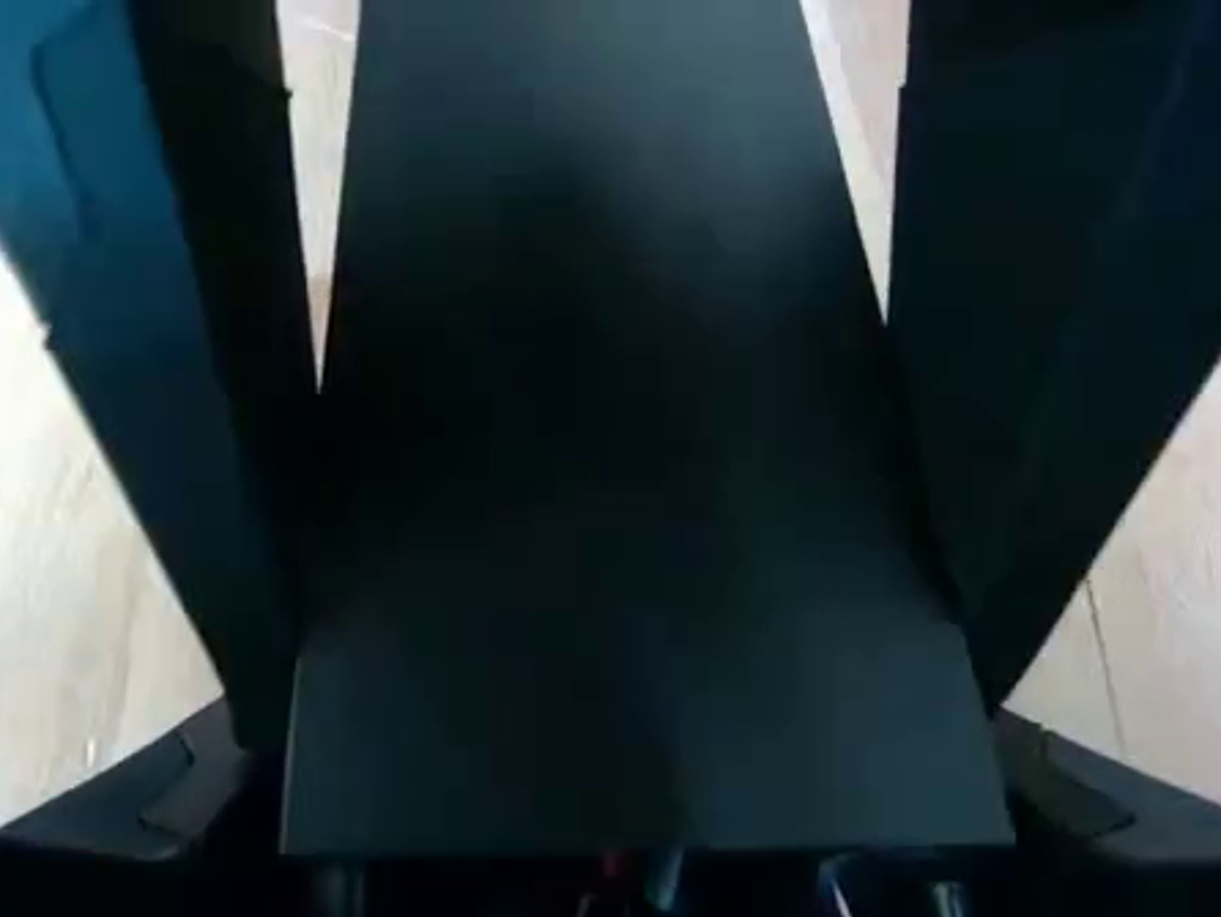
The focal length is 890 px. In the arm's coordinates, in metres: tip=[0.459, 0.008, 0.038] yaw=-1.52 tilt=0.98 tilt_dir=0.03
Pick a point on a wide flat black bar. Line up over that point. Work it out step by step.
Wide flat black bar: at (614, 494)
Going straight down, the gripper lands at: (579, 655)
Offset right in the image ~ -0.001 m
Offset up in the image ~ -0.004 m
Image right, in the arm's axes = (cos(yaw), sin(yaw)) = (cos(-1.52), sin(-1.52)) = (0.051, -0.999)
Image up, in the arm's axes = (-sin(yaw), cos(yaw)) = (0.999, 0.051)
Move = offset right * image right + offset up * image up = -0.001 * (0.051, -0.999) + (-0.004) * (0.999, 0.051) = (-0.004, 0.001) m
New position = tip + move = (0.459, 0.008) + (-0.004, 0.001) = (0.455, 0.009) m
Length of the move = sqrt((-0.004)**2 + 0.001**2) = 0.004 m
Lined up already (within 0.02 m)? 0.004 < 0.02, so yes
